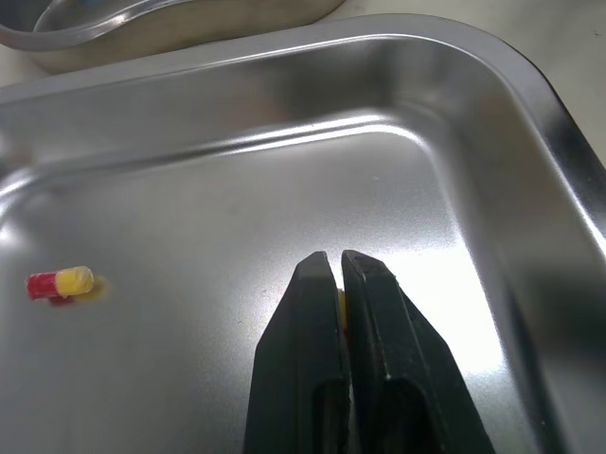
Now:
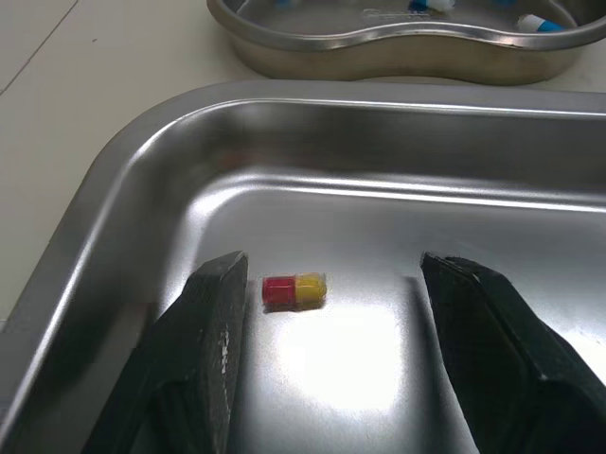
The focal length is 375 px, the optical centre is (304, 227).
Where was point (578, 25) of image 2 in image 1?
out of view
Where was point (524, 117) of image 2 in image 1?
[254, 67]
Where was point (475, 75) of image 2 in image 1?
[252, 29]
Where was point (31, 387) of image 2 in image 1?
out of view
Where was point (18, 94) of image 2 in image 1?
out of view
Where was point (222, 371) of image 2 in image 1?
out of view
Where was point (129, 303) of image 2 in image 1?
out of view
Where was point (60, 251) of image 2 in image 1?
out of view
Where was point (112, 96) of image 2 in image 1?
out of view
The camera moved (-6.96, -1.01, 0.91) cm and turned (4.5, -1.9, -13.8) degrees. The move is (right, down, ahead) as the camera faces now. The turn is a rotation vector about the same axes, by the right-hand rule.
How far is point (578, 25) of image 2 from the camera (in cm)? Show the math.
Match in image 1: out of view, so can't triangulate
Depth by eye ≈ 16.9 cm
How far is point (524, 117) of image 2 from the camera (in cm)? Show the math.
Match in image 1: (254, 67)
Lens distortion: small
Corrected for the turn = (254, 67) rotated by (-4.5, 1.9, 13.8) degrees = (303, 95)
Shift in x = 303 - 524 = -221 px
Pixels from centre = 303 - 304 = -1 px
Depth = (focal length * move right - pixels from centre * move ahead) / shift = (375 * (-6.96) - (-1) * 0.91) / (-221) = (-2610 - (-0.91)) / (-221) = -2609.09 / (-221) = 11.8 cm
